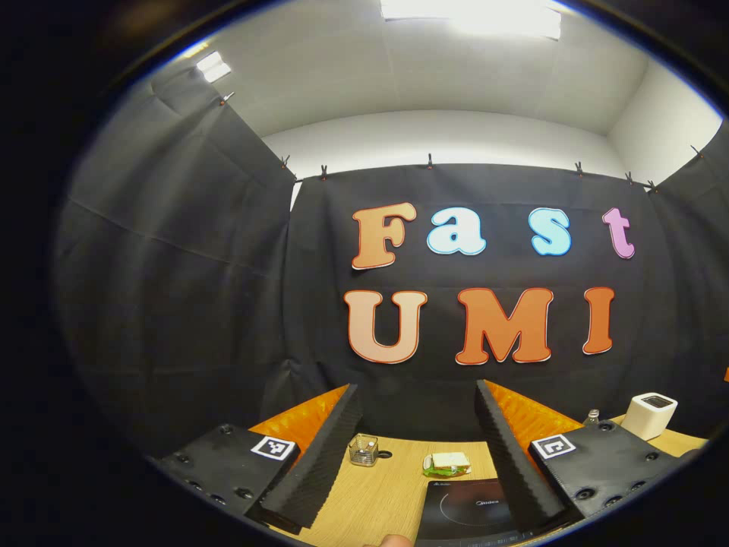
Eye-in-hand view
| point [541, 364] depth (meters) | 0.60 |
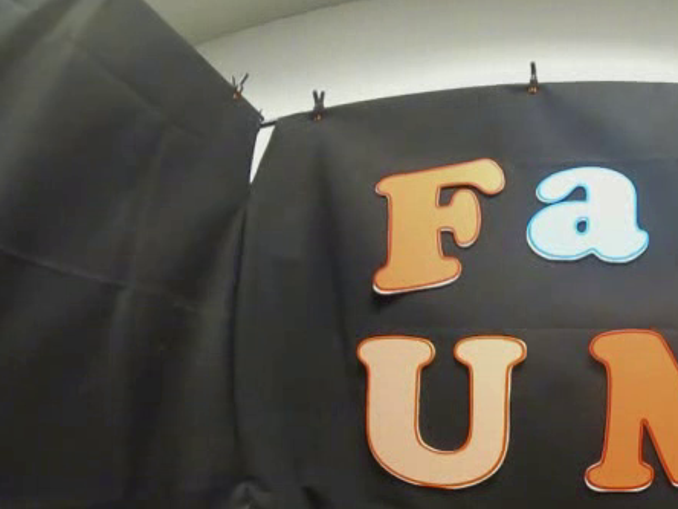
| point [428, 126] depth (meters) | 1.02 |
